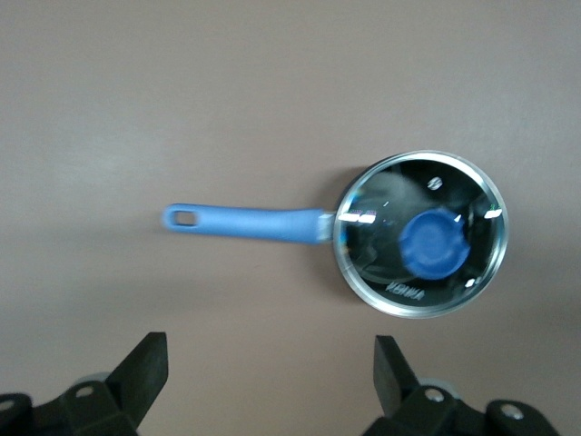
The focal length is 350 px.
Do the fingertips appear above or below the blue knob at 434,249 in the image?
In the image, the fingertips are below the blue knob at 434,249.
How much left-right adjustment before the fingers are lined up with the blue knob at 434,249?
Around 14.0 centimeters right.
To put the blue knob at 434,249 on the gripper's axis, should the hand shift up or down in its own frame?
Go up.
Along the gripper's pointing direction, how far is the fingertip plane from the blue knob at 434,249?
16.1 centimeters more.
